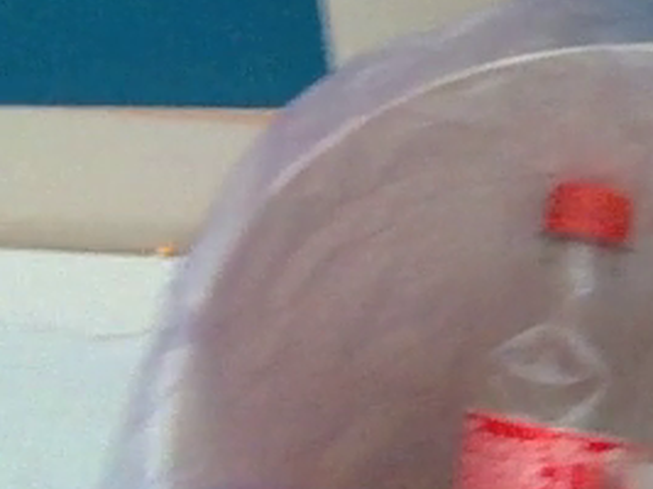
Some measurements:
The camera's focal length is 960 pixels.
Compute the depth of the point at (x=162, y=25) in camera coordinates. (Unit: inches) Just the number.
20.1

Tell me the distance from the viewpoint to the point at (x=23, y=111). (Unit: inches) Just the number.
22.9

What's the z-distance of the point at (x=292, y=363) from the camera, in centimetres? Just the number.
33.8

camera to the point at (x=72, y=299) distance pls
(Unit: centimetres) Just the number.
64.4

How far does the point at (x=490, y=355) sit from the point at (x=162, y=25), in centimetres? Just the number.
24.5

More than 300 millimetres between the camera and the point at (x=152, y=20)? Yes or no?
Yes.

